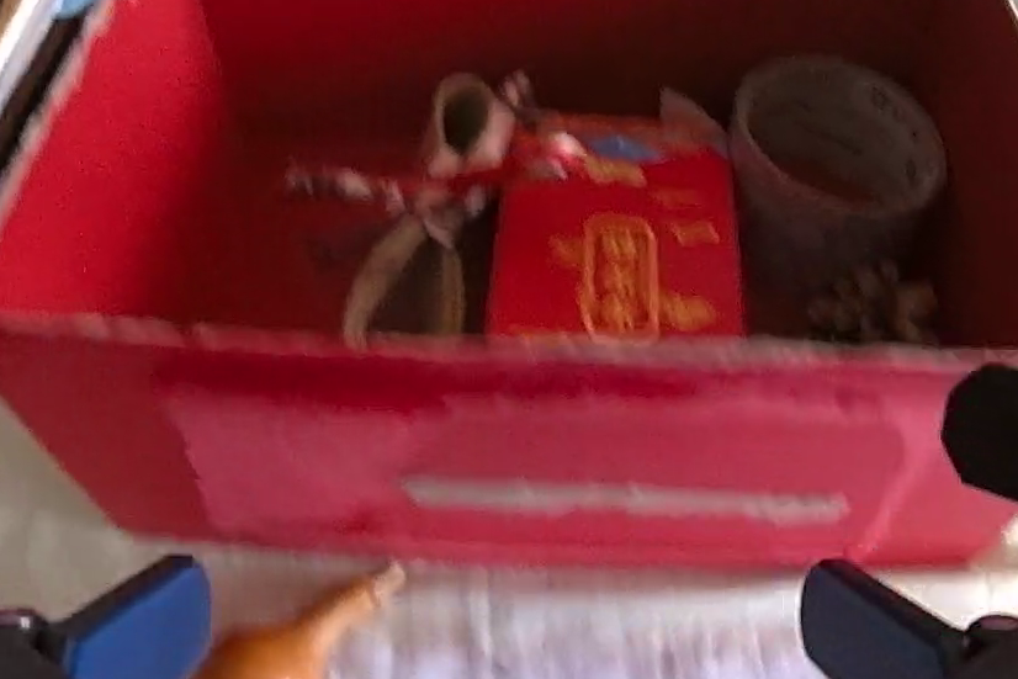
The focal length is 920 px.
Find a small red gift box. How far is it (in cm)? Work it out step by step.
Position in the image: (621, 249)
Edge pixels: (498, 225), (736, 232)
Span in the image = √((736 − 498)² + (232 − 225)²) = 238 px
Actual span ≈ 8.2 cm
Depth = focal length × actual span / span in the image = 920 × 8.2 / 238 = 31.7 cm
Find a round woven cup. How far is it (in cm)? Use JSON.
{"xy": [841, 165], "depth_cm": 37.3}
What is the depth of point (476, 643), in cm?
28.1
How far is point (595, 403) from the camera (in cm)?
19.6
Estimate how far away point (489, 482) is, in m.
0.234
